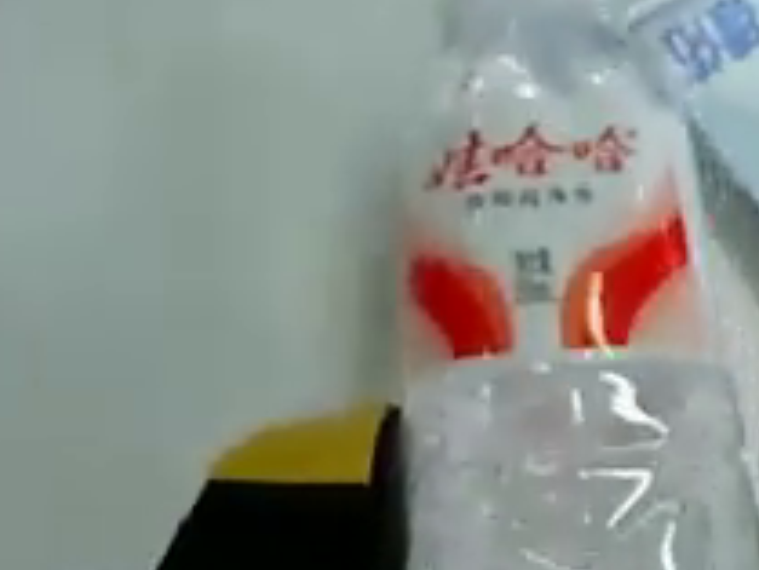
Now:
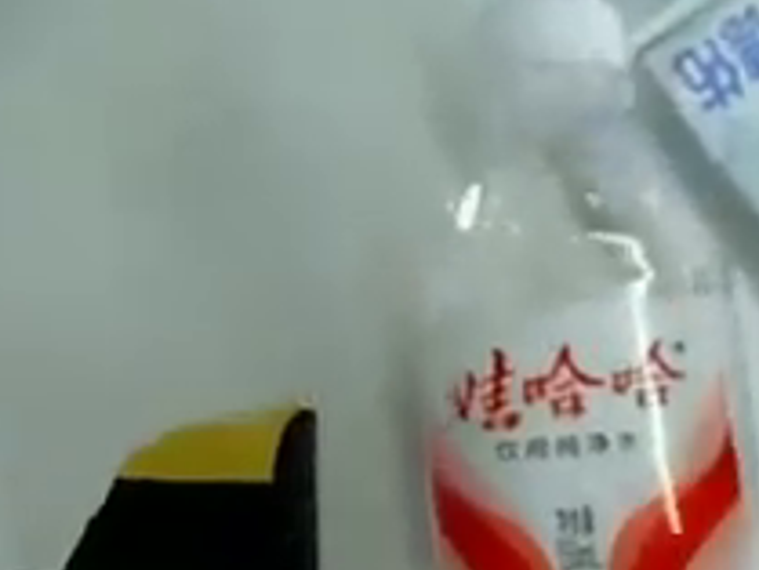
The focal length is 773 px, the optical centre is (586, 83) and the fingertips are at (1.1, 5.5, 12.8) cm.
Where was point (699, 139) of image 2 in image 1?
[681, 101]
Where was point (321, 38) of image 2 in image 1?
out of view
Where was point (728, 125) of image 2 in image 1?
[708, 95]
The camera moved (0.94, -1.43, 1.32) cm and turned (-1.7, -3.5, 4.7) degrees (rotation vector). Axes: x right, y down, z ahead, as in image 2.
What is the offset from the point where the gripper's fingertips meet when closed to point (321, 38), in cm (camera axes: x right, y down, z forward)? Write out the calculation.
Same point in image 1: out of view, so can't triangulate
Estimated depth ≈ 19.0 cm
Right of the camera ≈ -6.8 cm
Down from the camera ≈ -1.2 cm
Offset = (right, down, depth) − fingertips = (-6.8, -1.2, 19.0) − (1.1, 5.5, 12.8) = (-7.9, -6.7, 6.2) cm
Between the fingers? no
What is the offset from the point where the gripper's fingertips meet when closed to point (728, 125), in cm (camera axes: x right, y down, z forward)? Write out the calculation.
Same point in image 1: (708, 95)
Lens distortion: small
Corrected for the turn = (708, 95) rotated by (1.7, 3.5, -4.7) degrees = (757, 60)
Shift in y = 60 − 125 = -65 px
Pixels from centre = 60 − 83 = -23 px
Depth = (focal length × move down − pixels from centre × move ahead) / shift = (773 × (-1.43) − (-23) × 1.32) / (-65) = (-1105.39 − (-30.36)) / (-65) = -1075.03 / (-65) = 16.5 cm
Right of the camera = (x − centre x) × depth / focal length = (728 − 586) × 16.5 / 773 = 3.0 cm
Down from the camera = (y − centre y) × depth / focal length = (125 − 83) × 16.5 / 773 = 0.9 cm
Offset = (right, down, depth) − fingertips = (3.0, 0.9, 16.5) − (1.1, 5.5, 12.8) = (1.9, -4.6, 3.7) cm
Between the fingers? no
